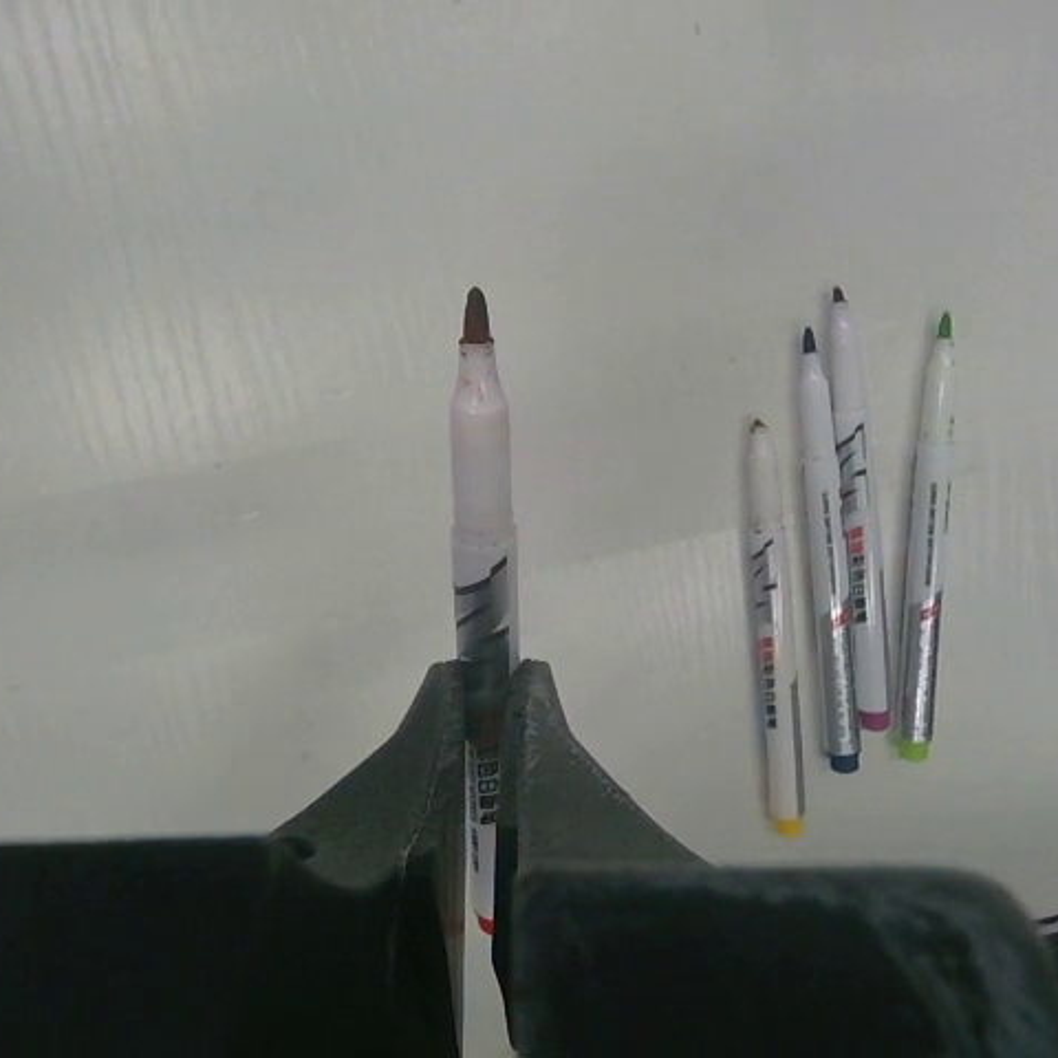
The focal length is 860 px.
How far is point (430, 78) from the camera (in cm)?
20.9
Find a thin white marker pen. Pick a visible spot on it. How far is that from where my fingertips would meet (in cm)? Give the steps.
Where the fingertips would meet: pixel (494, 681), depth ≈ 14.8 cm
Thin white marker pen: pixel (818, 430), depth ≈ 23.8 cm
Forward = object depth - fingertip depth = 23.8 - 14.8 = 9.0 cm
Right of the fingertips ≈ 8.5 cm
Down from the fingertips ≈ -5.4 cm
Straight-line distance = sqrt(forward^2 + right^2 + down^2) = sqrt(9.0^2 + 8.5^2 + (-5.4)^2) = 13.5 cm
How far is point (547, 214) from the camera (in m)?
0.220
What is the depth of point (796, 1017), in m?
0.030
